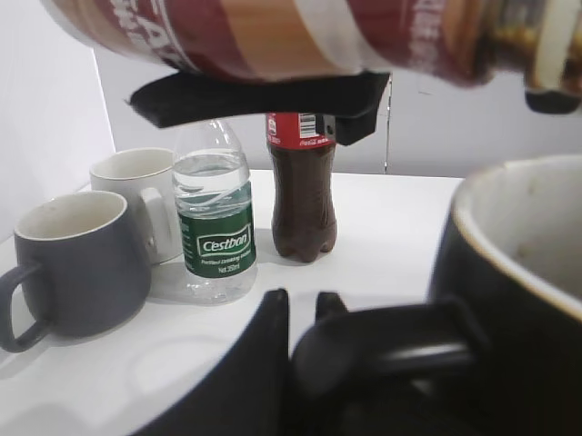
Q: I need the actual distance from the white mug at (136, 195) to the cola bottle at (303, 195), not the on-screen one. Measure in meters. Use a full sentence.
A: Between the white mug at (136, 195) and the cola bottle at (303, 195), the distance is 0.144 m.
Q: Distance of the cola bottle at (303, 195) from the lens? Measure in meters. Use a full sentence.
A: In this image, the depth of the cola bottle at (303, 195) is roughly 0.394 m.
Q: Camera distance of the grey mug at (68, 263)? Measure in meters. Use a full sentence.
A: The distance between the lens and the grey mug at (68, 263) is 0.306 m.
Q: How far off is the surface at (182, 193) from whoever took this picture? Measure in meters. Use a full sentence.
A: In camera coordinates, the surface at (182, 193) has a depth of 0.335 m.
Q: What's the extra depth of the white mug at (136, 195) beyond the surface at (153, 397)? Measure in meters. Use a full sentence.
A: Along the depth axis, the white mug at (136, 195) lies beyond the surface at (153, 397) by 0.102 m.
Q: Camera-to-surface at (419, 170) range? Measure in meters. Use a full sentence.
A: The depth of the surface at (419, 170) is 0.624 m.
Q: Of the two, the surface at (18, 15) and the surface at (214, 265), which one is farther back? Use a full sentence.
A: Between the surface at (18, 15) and the surface at (214, 265), the one lying at greater depth is the surface at (18, 15).
